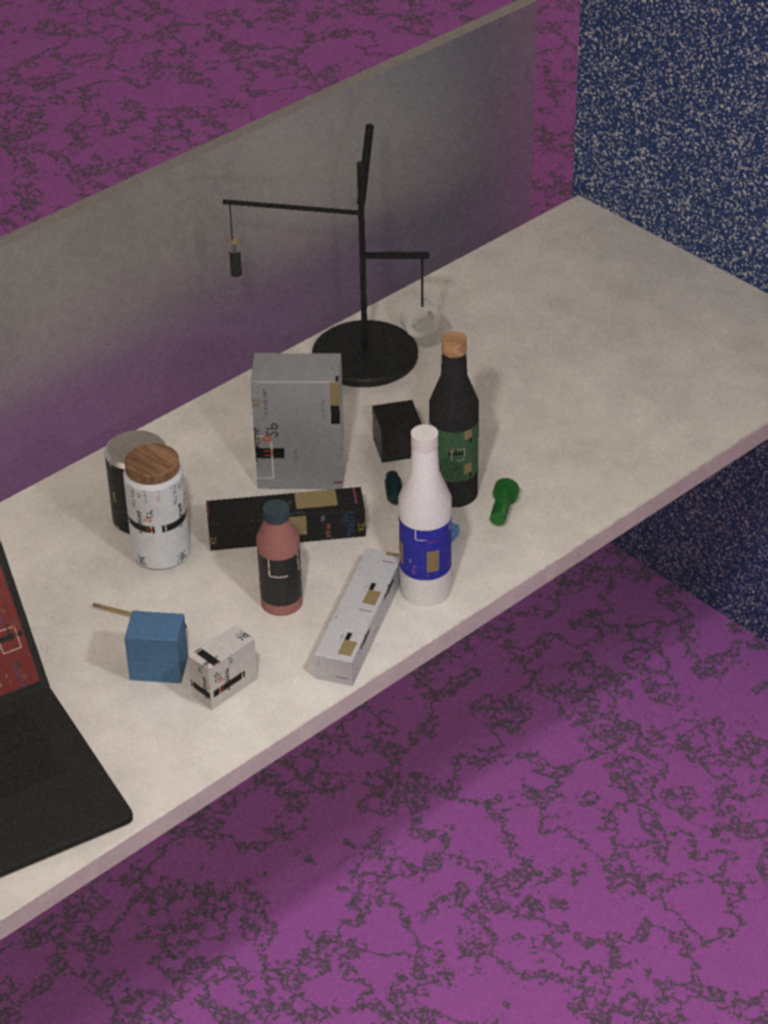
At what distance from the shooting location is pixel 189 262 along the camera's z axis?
2.96 metres

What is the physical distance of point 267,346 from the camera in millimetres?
3142

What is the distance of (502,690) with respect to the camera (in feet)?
11.00

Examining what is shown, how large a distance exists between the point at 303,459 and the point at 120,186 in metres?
0.43

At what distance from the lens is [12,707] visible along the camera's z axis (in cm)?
246.2

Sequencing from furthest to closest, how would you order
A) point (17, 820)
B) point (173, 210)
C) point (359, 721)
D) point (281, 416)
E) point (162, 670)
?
point (359, 721)
point (173, 210)
point (281, 416)
point (162, 670)
point (17, 820)

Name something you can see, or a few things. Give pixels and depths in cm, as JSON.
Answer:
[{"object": "plug", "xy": [393, 486], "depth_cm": 273.4}, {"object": "box", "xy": [306, 515], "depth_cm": 266.2}]

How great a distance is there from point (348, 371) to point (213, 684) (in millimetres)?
626

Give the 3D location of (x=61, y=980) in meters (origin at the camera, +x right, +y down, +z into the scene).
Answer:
(-0.425, 0.617, 2.947)

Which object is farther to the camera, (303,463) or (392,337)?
(392,337)

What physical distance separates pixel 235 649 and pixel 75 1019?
2.342 ft

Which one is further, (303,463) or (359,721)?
(359,721)

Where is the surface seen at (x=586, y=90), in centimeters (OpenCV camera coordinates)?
(28.7, -59.7, 317.1)

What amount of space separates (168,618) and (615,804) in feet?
3.07

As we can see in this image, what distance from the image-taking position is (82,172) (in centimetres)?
453.2

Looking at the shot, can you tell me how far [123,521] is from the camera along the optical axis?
2.69 meters

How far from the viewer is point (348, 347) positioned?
2.97m

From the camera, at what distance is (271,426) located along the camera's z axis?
270.6cm
